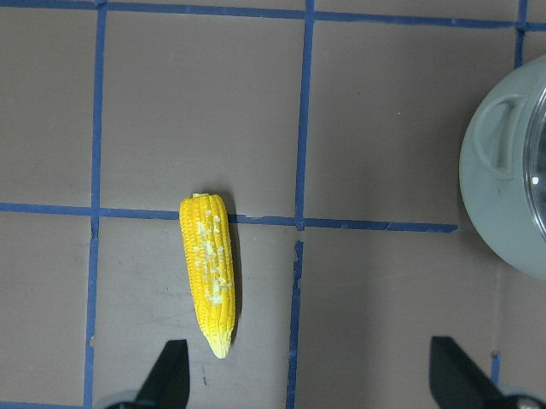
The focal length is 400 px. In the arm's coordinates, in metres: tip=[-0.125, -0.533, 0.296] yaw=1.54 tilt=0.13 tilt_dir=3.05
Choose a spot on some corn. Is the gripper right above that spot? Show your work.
Corn: at (203, 216)
Spot straight below the gripper: (286, 258)
Gap right in the picture ≈ -0.088 m
Gap up in the picture ≈ 0.052 m
Picture right, in the arm's axes = (cos(yaw), sin(yaw)) = (cos(1.54), sin(1.54)) = (0.031, 1.000)
Picture up, in the arm's axes = (-sin(yaw), cos(yaw)) = (-1.000, 0.031)
Move = gap right · picture right + gap up · picture up = -0.088 · (0.031, 1.000) + 0.052 · (-1.000, 0.031) = (-0.055, -0.086) m
Goal = tip + move = (-0.125, -0.533) + (-0.055, -0.086) = (-0.180, -0.619) m
Distance to move = √((-0.055)² + (-0.086)²) = 0.102 m
Lined up (within 0.02 m)? 0.102 ≥ 0.02, so no
